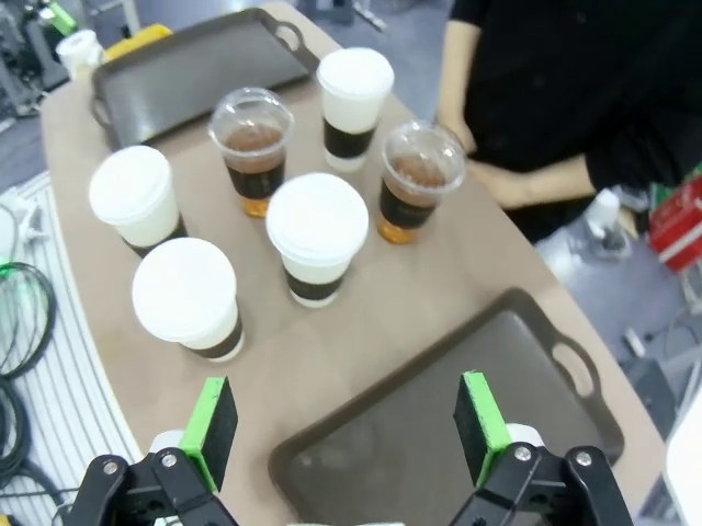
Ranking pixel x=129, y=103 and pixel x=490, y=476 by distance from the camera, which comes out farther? Pixel x=129, y=103.
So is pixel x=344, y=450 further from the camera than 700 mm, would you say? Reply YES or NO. NO.
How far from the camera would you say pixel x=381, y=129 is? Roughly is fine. ~618 mm.
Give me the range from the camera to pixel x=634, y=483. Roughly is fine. ~416 mm.
